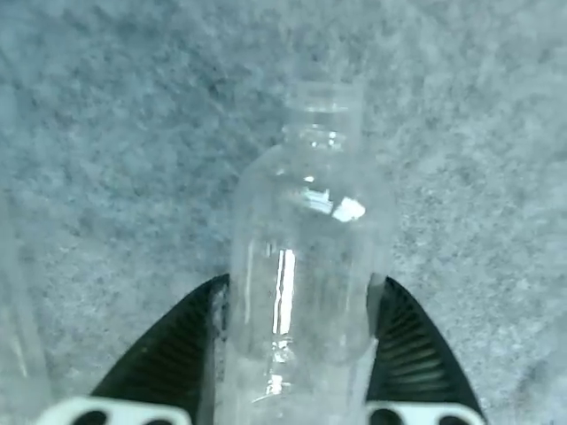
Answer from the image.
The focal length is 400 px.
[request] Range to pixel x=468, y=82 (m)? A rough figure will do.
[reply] Around 0.12 metres.
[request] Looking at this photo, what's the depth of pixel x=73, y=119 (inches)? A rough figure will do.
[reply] I'd estimate 4 inches.
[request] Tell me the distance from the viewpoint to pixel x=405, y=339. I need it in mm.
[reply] Roughly 96 millimetres.
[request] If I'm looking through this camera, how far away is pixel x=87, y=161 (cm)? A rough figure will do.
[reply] Its depth is about 11 centimetres.
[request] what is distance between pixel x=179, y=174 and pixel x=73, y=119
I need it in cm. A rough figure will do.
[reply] Roughly 3 centimetres in a straight line.
